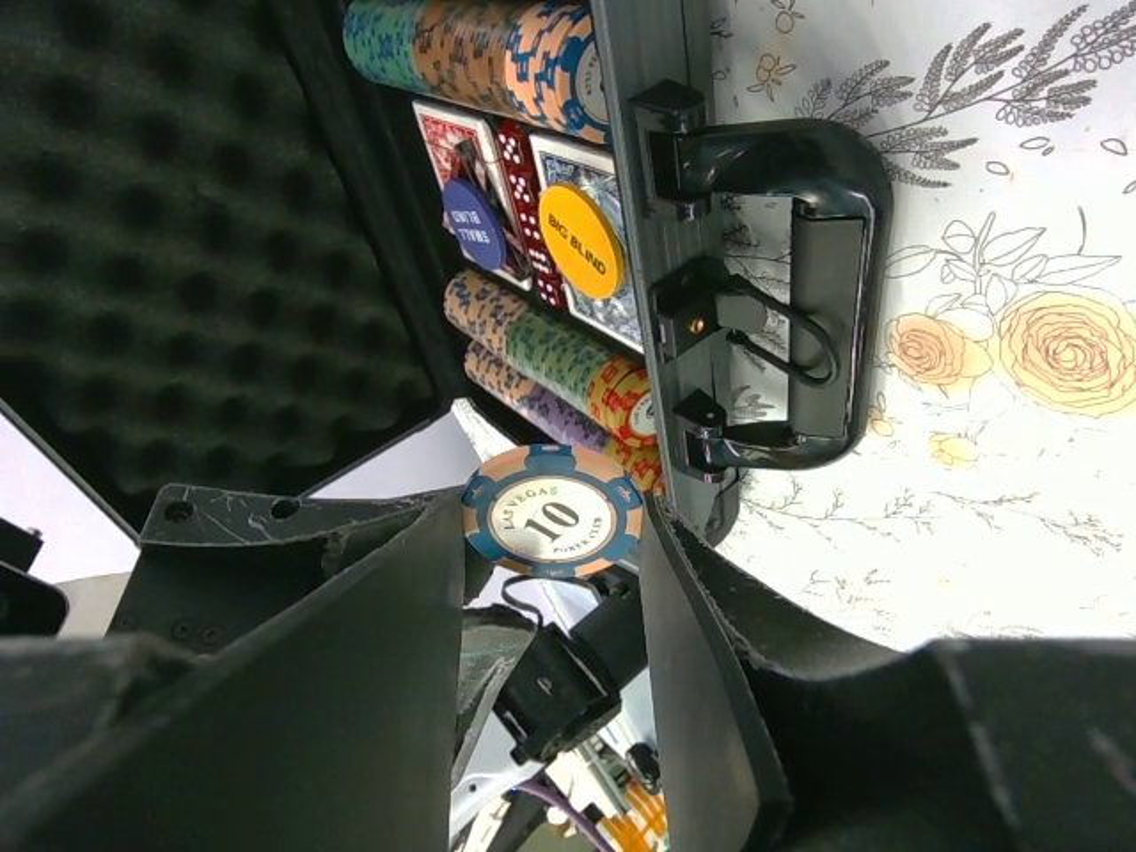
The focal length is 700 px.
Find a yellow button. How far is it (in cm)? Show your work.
Pixel: (581, 238)
Edges: (554, 185), (609, 295)
Size in the image = sqrt((609 - 554)^2 + (295 - 185)^2) = 123 px
Actual size ≈ 4.6 cm
Distance = focal length * actual size / size in the image = 700 * 4.6 / 123 = 26.2 cm
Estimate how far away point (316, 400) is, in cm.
44.4
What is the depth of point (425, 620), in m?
0.081
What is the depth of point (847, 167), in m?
0.186
